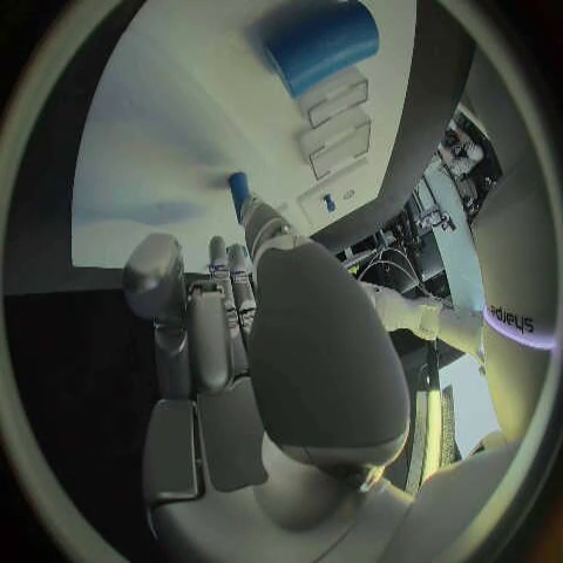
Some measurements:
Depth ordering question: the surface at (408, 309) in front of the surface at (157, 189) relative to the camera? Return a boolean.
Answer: false
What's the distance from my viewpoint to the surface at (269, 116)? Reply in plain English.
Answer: The range from the camera to the surface at (269, 116) is 99 mm.
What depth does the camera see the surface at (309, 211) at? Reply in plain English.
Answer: In camera coordinates, the surface at (309, 211) has a depth of 253 mm.
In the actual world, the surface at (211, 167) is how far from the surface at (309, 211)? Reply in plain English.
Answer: Straight-line distance, the surface at (211, 167) to the surface at (309, 211): 174 mm.
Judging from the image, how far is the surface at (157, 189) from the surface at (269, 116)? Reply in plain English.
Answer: A straight line from the surface at (157, 189) to the surface at (269, 116) would be 108 mm long.
